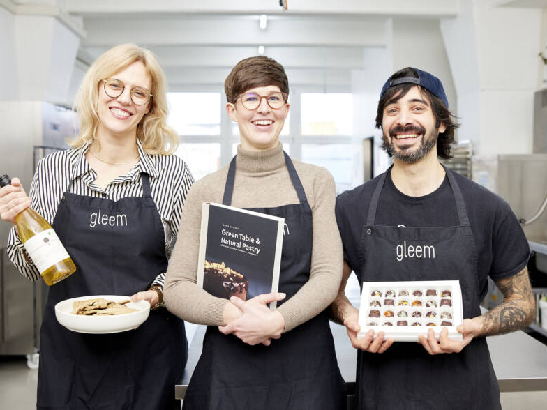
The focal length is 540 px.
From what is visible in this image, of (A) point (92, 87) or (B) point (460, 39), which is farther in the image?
(B) point (460, 39)

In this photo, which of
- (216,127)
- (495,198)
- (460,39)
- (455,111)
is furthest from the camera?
(216,127)

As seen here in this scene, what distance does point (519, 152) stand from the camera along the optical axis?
5.28m

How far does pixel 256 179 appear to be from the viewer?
154cm

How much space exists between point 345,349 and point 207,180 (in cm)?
84

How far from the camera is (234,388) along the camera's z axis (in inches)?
56.8

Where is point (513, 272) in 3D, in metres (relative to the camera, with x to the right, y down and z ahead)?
(0.67, 0.19, 1.49)

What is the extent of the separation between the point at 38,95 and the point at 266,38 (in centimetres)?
329

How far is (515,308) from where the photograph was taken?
147 cm

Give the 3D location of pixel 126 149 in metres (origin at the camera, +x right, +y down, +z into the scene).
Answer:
(-0.48, -0.18, 1.77)

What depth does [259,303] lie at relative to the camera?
1357 mm

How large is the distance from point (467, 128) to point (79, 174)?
15.9ft

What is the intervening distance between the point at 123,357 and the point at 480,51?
15.7 ft

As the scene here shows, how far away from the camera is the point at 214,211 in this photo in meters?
1.42

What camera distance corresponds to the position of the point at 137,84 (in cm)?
170

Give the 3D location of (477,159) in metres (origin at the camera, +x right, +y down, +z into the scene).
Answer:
(2.01, -0.45, 5.23)

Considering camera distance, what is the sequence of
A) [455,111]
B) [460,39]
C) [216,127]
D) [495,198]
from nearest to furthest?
[495,198]
[460,39]
[455,111]
[216,127]

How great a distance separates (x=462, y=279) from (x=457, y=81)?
4.86 meters

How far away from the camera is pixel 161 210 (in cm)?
169

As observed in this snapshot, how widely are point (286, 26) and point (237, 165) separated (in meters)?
6.63

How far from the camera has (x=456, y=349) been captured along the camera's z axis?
130cm

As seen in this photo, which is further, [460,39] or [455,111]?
[455,111]

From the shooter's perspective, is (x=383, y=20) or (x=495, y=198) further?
(x=383, y=20)
